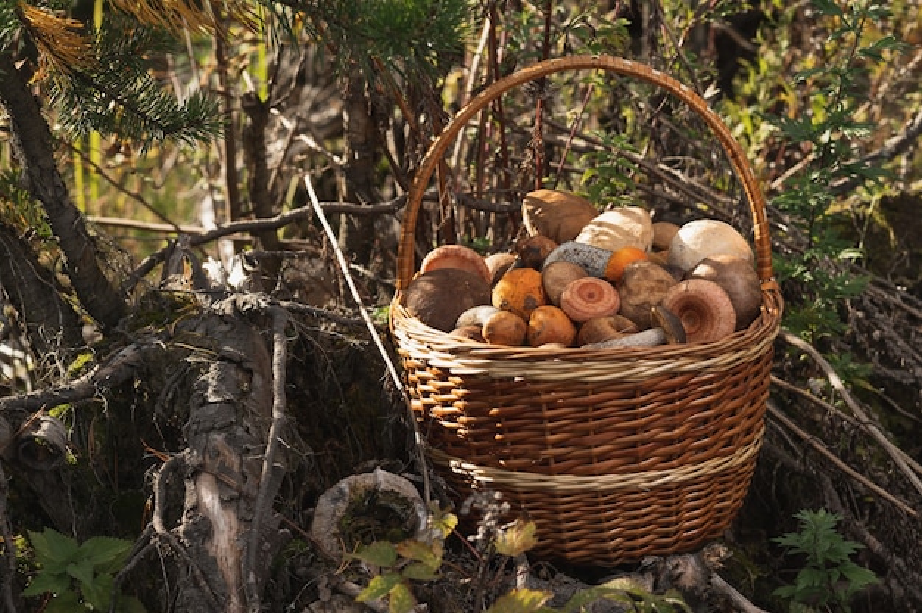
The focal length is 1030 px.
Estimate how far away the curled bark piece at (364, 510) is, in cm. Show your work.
Edges: (309, 532), (422, 499)
Real span ≈ 23.1 cm
Span in pixels = √((422 − 309)² + (532 − 499)²) = 118 px
Distance = focal length × real span / span in pixels = 1030 × 23.1 / 118 = 201.6 cm
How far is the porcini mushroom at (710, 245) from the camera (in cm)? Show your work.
Edges: (668, 260), (752, 249)
Real span ≈ 19.1 cm
Span in pixels = √((752 − 668)² + (260 − 249)²) = 85 px
Distance = focal length × real span / span in pixels = 1030 × 19.1 / 85 = 231.4 cm
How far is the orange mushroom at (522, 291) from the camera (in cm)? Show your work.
Edges: (491, 294), (546, 294)
Real span ≈ 11.5 cm
Span in pixels = 546 − 491 = 55 px
Distance = focal length × real span / span in pixels = 1030 × 11.5 / 55 = 215.4 cm
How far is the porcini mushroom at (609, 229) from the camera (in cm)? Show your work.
Edges: (575, 238), (653, 234)
Real span ≈ 17.9 cm
Span in pixels = √((653 − 575)² + (238 − 234)²) = 78 px
Distance = focal length × real span / span in pixels = 1030 × 17.9 / 78 = 236.4 cm
